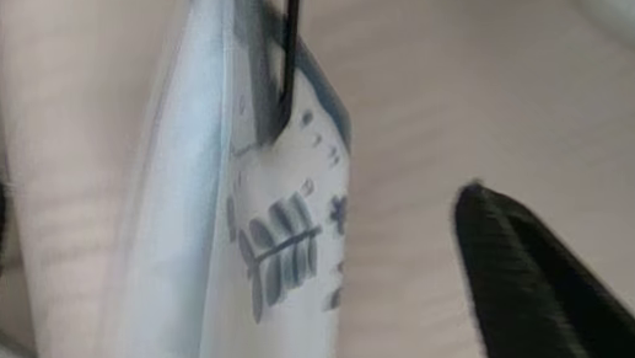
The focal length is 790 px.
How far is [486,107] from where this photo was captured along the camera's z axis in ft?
1.12

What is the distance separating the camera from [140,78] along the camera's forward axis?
0.32 m

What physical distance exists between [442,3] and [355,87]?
63mm

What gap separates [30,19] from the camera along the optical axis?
0.33 metres

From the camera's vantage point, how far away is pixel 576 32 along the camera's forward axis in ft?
1.22

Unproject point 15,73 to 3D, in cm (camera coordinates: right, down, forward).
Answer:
(-12.7, -4.5, 31.8)

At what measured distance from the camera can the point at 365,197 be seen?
310mm

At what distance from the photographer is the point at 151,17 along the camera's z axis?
33.1 cm

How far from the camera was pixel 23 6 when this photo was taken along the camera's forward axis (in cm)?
33.1

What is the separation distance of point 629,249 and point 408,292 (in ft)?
0.29

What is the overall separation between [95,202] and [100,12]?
0.09 m

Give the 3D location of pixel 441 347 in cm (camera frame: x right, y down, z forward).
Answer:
(4.2, 5.9, 28.5)

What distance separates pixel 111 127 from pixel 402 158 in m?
0.12

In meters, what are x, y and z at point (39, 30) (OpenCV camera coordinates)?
(-0.117, -0.064, 0.324)

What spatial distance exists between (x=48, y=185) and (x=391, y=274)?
13.2 centimetres

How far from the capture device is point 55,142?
0.977ft

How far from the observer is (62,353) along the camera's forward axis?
25.6 centimetres
